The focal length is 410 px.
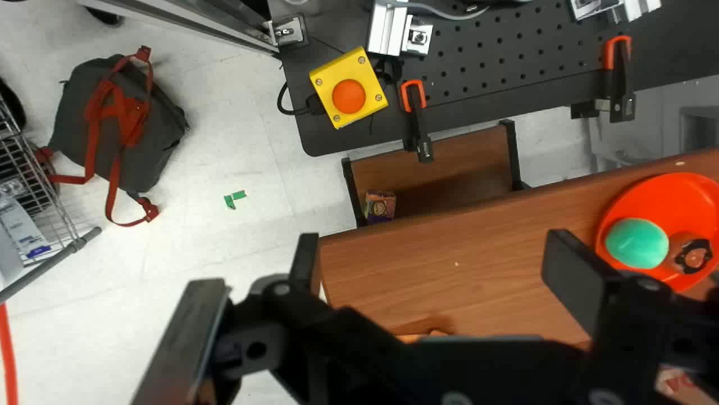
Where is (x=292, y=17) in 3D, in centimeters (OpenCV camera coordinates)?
(-8.0, -22.2, 49.2)

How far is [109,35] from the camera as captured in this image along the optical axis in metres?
1.122

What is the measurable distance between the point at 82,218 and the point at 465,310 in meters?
1.191

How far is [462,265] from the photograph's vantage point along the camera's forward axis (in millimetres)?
577

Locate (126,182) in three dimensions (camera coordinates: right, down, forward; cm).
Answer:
(-63.1, -5.7, 111.4)

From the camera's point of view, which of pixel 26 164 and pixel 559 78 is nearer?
pixel 559 78

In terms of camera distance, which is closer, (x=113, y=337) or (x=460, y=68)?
(x=460, y=68)

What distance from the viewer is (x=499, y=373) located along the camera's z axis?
8.6 centimetres

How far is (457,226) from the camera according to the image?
22.08 inches

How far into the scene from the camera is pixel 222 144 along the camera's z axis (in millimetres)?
1215

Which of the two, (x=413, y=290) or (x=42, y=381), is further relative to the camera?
(x=42, y=381)

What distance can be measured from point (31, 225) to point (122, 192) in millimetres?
234

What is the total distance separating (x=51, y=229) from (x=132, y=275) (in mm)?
255

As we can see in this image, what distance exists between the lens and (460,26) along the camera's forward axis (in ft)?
1.687

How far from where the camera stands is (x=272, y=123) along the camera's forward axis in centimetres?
120.9

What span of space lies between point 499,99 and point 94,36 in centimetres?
111.7

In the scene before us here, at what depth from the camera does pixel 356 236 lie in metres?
0.562

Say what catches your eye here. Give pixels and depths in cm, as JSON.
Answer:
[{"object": "glossy orange-red plate", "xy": [670, 194], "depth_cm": 55.6}, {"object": "red button", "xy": [347, 88], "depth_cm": 51.1}, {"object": "green ball", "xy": [637, 243], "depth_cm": 53.0}, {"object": "black perforated board", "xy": [494, 50], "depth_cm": 52.4}, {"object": "brown wooden table", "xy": [449, 252], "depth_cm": 57.1}]
